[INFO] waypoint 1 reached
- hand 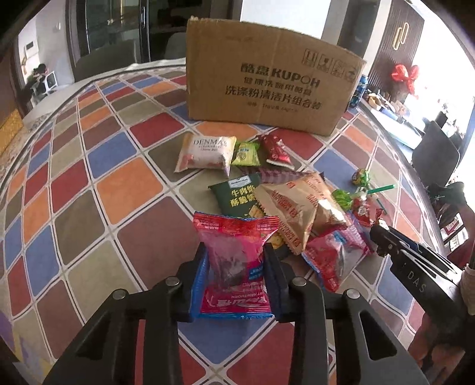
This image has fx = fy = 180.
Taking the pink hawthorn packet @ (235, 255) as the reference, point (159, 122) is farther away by 13.9 centimetres.
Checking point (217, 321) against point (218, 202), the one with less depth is point (217, 321).
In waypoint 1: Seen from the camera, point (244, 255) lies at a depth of 10.2 centimetres.
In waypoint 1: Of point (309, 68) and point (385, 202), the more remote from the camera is point (385, 202).
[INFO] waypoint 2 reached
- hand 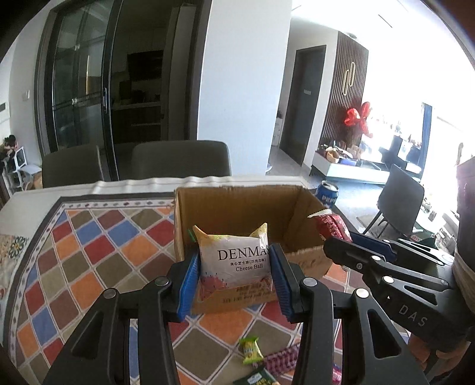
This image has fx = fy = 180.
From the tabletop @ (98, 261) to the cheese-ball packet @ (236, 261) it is 35.9 centimetres.
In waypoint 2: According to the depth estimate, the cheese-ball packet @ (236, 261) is 10.5 centimetres from the camera.
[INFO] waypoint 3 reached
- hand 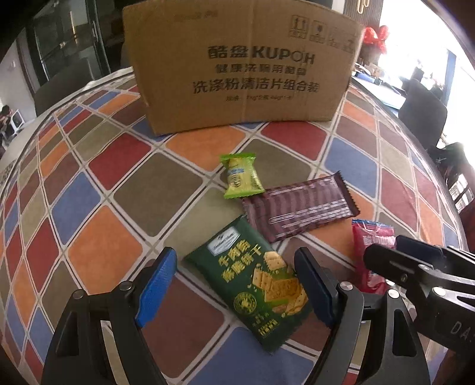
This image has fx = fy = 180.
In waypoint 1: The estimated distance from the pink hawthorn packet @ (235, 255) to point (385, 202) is 24.3 centimetres.
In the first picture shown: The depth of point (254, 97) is 21.2 centimetres.
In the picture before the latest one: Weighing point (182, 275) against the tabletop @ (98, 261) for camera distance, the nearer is point (182, 275).
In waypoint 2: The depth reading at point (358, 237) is 13.3 centimetres.
